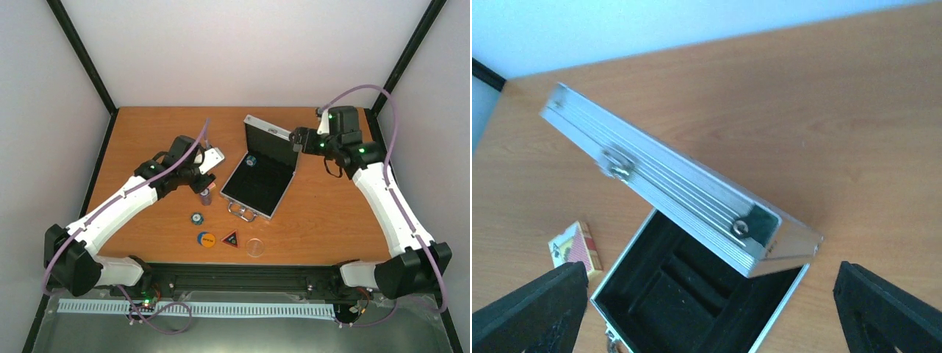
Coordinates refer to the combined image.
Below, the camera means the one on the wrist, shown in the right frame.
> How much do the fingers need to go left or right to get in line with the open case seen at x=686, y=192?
1.3 cm left
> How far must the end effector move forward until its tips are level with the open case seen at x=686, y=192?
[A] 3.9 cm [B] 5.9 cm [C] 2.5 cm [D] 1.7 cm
B
